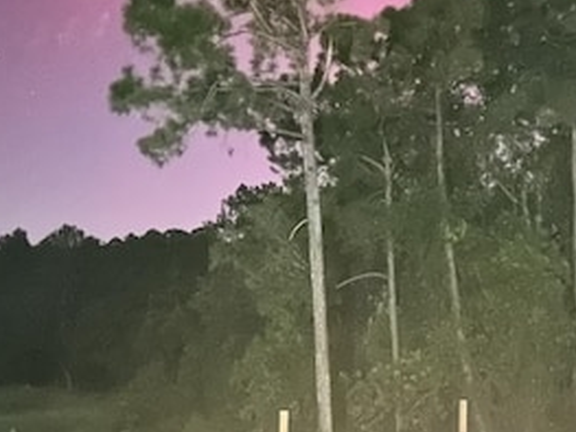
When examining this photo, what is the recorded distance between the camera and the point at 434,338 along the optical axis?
17586mm

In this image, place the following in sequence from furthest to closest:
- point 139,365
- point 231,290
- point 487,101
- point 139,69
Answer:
point 139,365 > point 231,290 > point 487,101 > point 139,69

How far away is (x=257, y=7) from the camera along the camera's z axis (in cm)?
1588

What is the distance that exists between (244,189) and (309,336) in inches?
197

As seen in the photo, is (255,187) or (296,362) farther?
(255,187)

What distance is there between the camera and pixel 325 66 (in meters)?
16.5

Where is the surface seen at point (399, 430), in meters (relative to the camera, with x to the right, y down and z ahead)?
(1.67, 3.22, 16.87)

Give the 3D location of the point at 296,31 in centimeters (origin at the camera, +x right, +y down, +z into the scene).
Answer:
(12, -261, 1621)

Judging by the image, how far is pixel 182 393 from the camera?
24.2 metres

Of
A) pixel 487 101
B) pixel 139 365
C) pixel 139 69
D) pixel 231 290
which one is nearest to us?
pixel 139 69

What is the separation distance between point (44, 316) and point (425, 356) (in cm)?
2051

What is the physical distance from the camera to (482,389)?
17729mm

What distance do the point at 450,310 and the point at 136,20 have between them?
21.5ft

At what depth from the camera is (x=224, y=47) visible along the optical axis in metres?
16.0

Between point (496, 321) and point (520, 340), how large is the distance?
0.48m

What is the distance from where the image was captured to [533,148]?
20154mm

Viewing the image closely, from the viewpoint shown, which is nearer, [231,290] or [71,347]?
[231,290]

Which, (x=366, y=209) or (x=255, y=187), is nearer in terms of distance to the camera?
(x=366, y=209)

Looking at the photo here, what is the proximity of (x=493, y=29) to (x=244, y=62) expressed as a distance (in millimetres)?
5171

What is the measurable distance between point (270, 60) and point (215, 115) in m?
1.13

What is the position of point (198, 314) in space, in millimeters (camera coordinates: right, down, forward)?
(-2093, 2301, 26339)

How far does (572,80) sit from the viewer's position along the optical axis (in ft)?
60.9

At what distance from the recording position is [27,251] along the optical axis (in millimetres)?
37005
